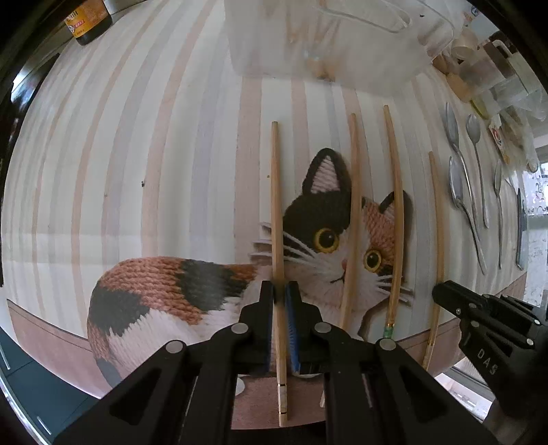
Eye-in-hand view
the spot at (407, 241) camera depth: 0.14 m
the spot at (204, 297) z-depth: 0.12 m
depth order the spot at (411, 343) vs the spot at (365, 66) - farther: the spot at (411, 343)
